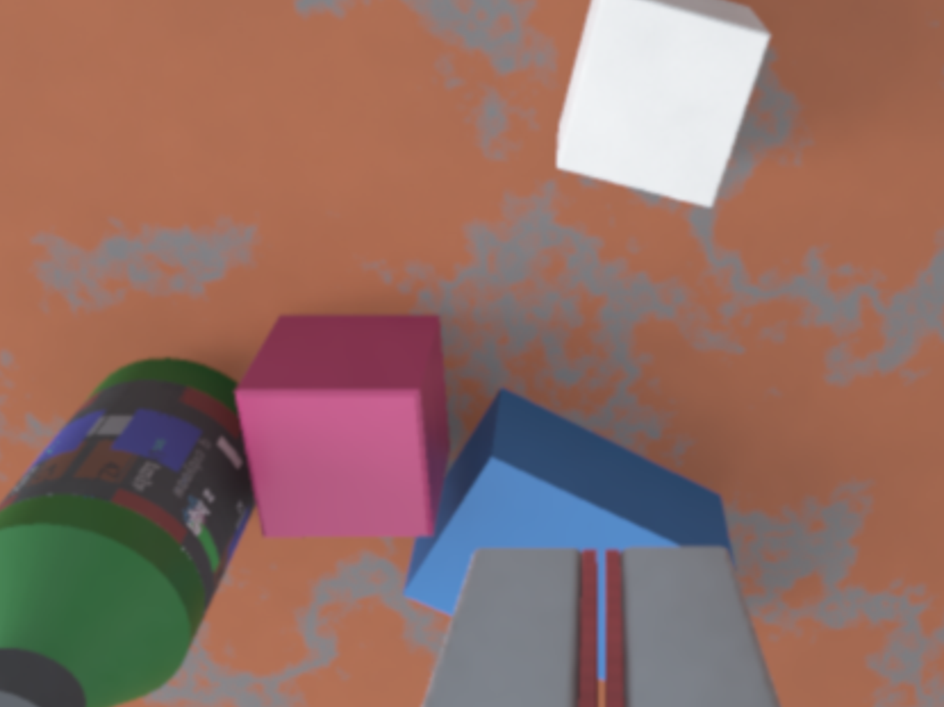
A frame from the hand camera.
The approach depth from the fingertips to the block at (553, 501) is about 18.9 centimeters.
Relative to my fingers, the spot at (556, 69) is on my left.
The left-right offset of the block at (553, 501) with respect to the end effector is 1.5 centimeters left.
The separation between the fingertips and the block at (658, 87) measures 19.4 centimeters.
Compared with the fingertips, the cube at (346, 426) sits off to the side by 7.2 centimeters left.
